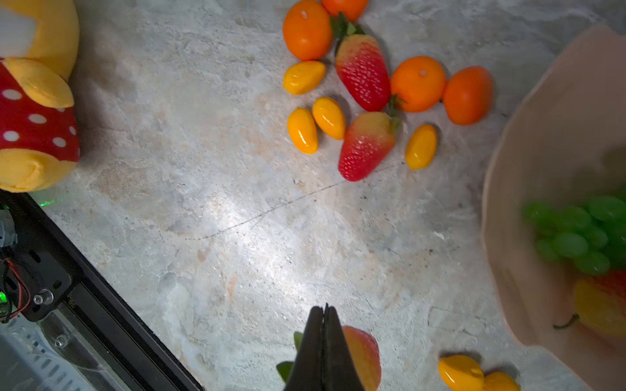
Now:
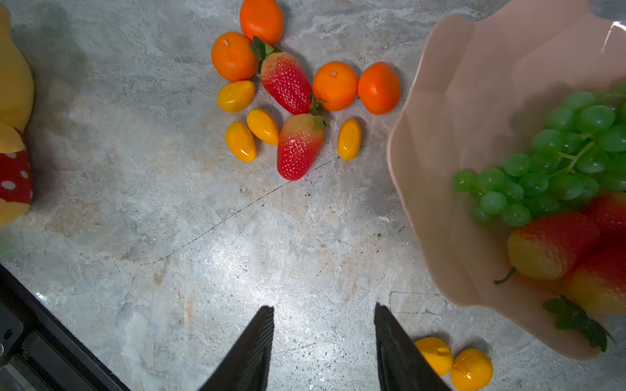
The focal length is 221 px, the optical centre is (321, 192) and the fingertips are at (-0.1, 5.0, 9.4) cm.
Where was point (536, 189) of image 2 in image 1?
[621, 239]
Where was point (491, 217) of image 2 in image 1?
[561, 258]
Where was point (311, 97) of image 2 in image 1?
[389, 94]
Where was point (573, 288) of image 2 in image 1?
out of view
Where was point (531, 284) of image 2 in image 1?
[591, 334]
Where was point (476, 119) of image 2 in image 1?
[567, 147]
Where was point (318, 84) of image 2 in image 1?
[401, 80]
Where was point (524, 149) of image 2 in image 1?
[612, 191]
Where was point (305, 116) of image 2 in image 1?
[380, 115]
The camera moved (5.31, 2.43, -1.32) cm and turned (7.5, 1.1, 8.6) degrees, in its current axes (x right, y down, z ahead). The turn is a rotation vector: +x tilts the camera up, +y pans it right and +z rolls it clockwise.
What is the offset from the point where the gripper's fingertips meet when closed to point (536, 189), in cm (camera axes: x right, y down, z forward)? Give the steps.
In image 1: (621, 239)
Lens distortion: small
Corrected for the turn = (621, 239) rotated by (-7.5, -1.1, -8.6) degrees = (622, 223)
Shift in x = 622 - 536 = 86 px
Pixels from centre = 622 - 321 = 301 px
Depth = (focal length × move right - pixels from centre × move ahead) / shift = (221 × 5.31 - 301 × (-1.32)) / 86 = (1173.51 - (-397.32)) / 86 = 1570.83 / 86 = 18.3 cm
Right of the camera = (x - centre x) × depth / focal length = (536 - 321) × 18.3 / 221 = 17.8 cm
Down from the camera = (y - centre y) × depth / focal length = (189 - 192) × 18.3 / 221 = -0.2 cm
Offset = (right, down, depth) - fingertips = (17.8, -0.2, 18.3) - (-0.1, 5.0, 9.4) = (17.9, -5.2, 8.9) cm
Between the fingers? no
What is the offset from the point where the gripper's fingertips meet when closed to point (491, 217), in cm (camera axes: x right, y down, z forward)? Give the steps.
In image 1: (561, 258)
Lens distortion: small
Corrected for the turn = (561, 258) rotated by (-7.5, -1.1, -8.6) degrees = (570, 251)
Shift in x = 570 - 491 = 79 px
Pixels from centre = 570 - 321 = 249 px
Depth = (focal length × move right - pixels from centre × move ahead) / shift = (221 × 5.31 - 249 × (-1.32)) / 79 = (1173.51 - (-328.68)) / 79 = 1502.19 / 79 = 19.0 cm
Right of the camera ≈ 14.6 cm
Down from the camera ≈ 2.0 cm
Offset = (right, down, depth) - fingertips = (14.6, 2.0, 19.0) - (-0.1, 5.0, 9.4) = (14.7, -3.0, 9.6) cm
Between the fingers? no
